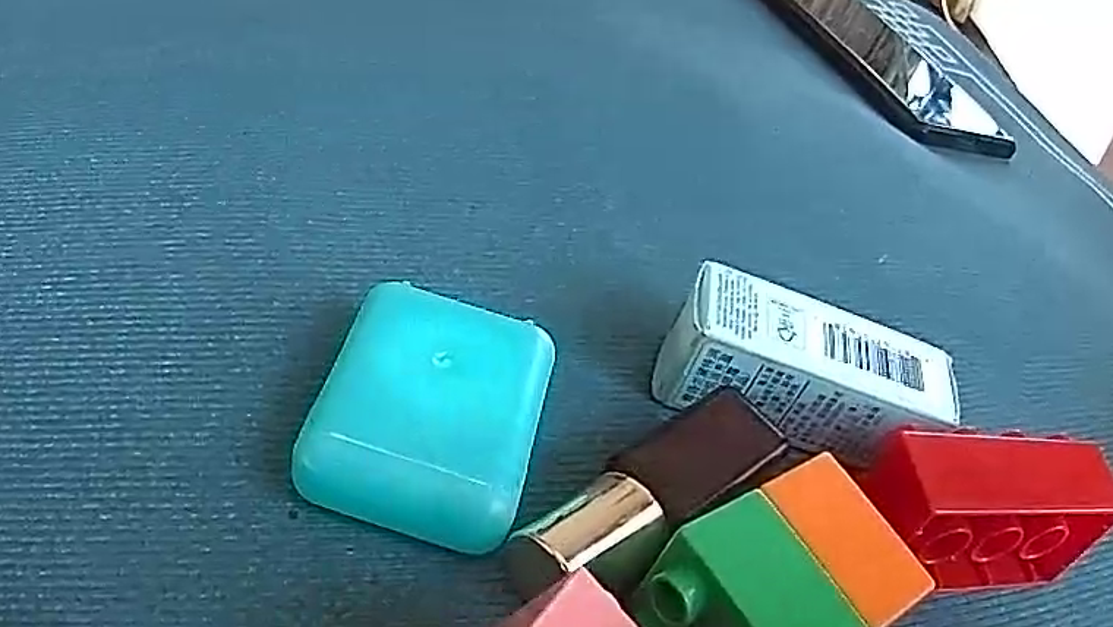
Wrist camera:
Flicking between left and right images of a stereo camera here, which would appear to jump more: the red brick at column 998, row 509 or the black phone at column 880, row 54?
1) the black phone
2) the red brick
2
Would tapping the black phone at column 880, row 54 from the left move it closer to the middle of the image?
1) yes
2) no
2
Which of the black phone at column 880, row 54 or the red brick at column 998, row 509 could the wrist camera touch with a shorter straight move?
1) the red brick
2) the black phone
1
Would the green-and-orange brick at column 793, row 567 get closer to the centre if the camera's view shifted right?
1) yes
2) no
1
To move the view from the dark lipstick tube at column 646, row 487 over to the black phone at column 880, row 54, should the camera pan right or left?
1) right
2) left
1
To move the green-and-orange brick at column 793, row 567 off the picture by the shortest route, should it be slid right or left?
1) left
2) right
2
